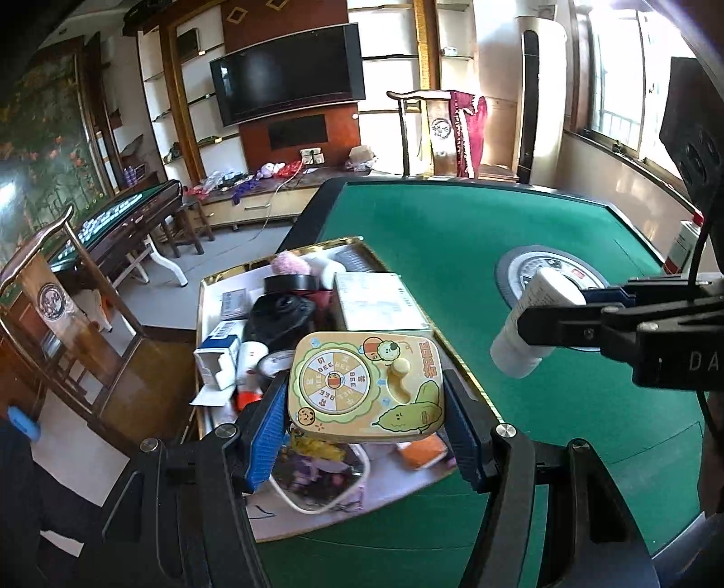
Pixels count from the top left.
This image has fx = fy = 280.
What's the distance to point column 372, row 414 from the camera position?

around 9.6cm

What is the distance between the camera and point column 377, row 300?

around 24.3cm

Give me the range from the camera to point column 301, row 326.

around 25.2cm

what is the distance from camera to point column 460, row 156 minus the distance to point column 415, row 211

around 57.3cm

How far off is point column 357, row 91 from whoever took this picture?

around 157.1cm

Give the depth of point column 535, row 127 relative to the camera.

around 130.1cm

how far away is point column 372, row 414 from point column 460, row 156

around 130.7cm

